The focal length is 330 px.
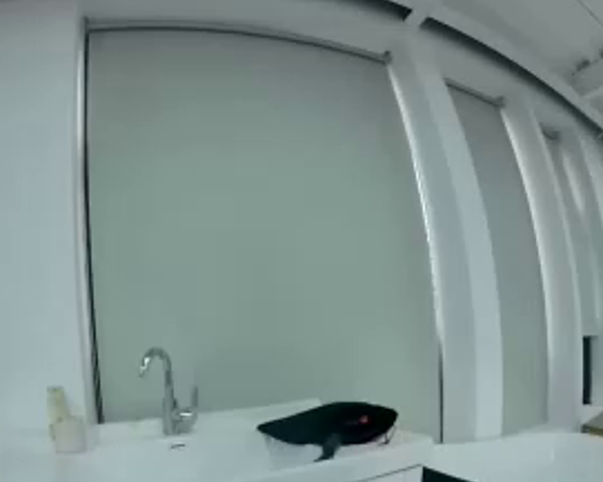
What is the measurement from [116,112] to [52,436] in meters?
1.26

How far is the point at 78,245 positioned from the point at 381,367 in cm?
129.6

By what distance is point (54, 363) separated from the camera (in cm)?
72.7

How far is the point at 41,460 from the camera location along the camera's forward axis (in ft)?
1.71

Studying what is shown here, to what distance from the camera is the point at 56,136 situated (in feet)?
3.22

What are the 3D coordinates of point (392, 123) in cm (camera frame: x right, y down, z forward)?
(50.2, -63.9, 199.4)

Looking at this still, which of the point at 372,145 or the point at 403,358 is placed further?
the point at 372,145

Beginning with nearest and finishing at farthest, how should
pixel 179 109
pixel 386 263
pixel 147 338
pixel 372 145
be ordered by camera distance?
1. pixel 147 338
2. pixel 179 109
3. pixel 386 263
4. pixel 372 145

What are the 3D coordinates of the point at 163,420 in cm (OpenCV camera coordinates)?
(-36.9, 49.9, 79.5)

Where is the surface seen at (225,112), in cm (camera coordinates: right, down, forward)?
(-29.3, -56.7, 150.0)

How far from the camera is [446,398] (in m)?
1.59

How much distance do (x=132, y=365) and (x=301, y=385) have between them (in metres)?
0.65

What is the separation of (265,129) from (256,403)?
3.770ft

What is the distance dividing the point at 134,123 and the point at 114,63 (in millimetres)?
356

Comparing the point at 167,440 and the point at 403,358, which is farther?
the point at 403,358

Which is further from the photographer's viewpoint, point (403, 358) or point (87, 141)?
point (403, 358)

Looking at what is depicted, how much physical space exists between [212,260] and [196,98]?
2.425 feet

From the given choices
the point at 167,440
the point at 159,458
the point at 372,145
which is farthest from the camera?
the point at 372,145

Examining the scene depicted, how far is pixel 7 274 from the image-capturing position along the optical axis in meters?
0.75

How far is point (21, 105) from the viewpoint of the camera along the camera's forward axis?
37.96 inches

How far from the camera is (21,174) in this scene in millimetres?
880

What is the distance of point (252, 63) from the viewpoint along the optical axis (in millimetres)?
1685

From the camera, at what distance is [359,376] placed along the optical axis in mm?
1382
